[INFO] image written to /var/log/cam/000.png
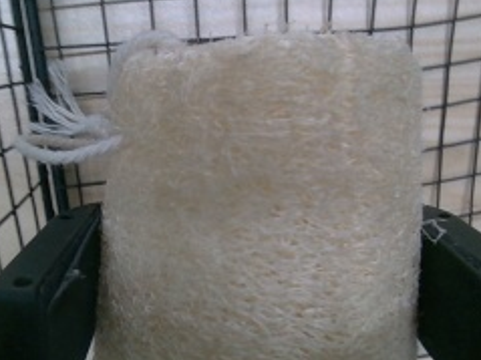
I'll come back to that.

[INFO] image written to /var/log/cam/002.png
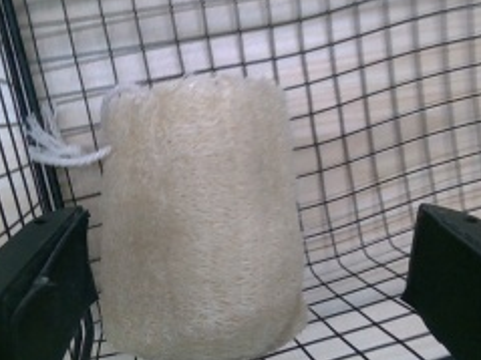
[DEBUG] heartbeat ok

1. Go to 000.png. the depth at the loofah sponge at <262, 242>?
~6.9 centimeters
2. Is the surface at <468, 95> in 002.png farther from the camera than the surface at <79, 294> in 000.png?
yes
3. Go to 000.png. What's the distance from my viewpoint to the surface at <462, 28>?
~14.0 centimeters
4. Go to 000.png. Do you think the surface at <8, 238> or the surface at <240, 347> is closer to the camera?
the surface at <240, 347>
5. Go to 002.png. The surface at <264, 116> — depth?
~12.6 centimeters
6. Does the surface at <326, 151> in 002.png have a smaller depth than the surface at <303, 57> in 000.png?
no
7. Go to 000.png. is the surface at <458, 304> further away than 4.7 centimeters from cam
yes
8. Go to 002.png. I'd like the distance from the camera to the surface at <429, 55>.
~20.0 centimeters
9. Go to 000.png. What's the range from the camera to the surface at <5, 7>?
~11.7 centimeters
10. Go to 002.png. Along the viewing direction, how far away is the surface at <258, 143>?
~12.3 centimeters
